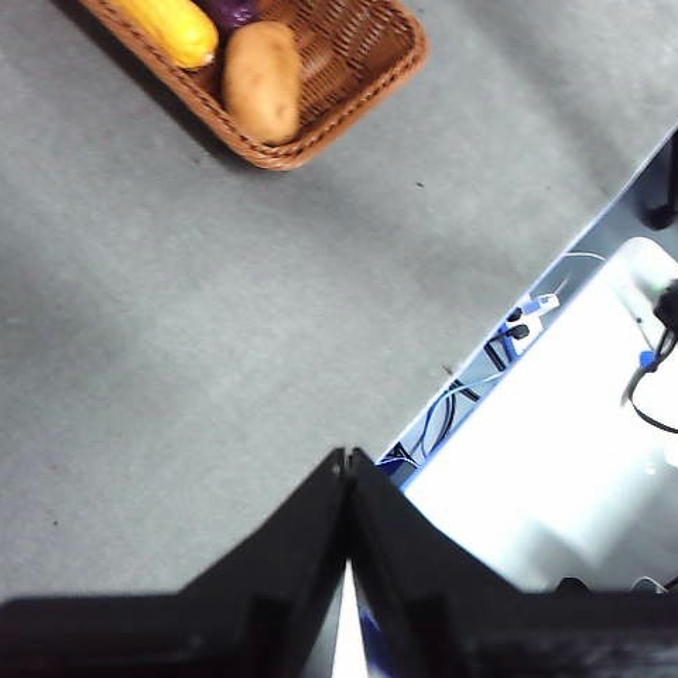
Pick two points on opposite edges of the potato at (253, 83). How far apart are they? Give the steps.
True size: about 5.6 cm
Edges: (223, 83), (300, 83)
Size in pixels = 300 - 223 = 77 px
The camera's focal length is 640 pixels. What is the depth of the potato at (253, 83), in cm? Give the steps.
Distance = focal length * true size / size in pixels = 640 * 5.6 / 77 = 46.5 cm
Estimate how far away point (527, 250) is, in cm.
54.2
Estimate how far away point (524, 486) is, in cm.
47.8
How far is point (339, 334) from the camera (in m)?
0.473
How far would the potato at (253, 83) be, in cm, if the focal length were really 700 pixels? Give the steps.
Distance = focal length * true size / size in pixels = 700 * 5.6 / 77 = 50.9 cm
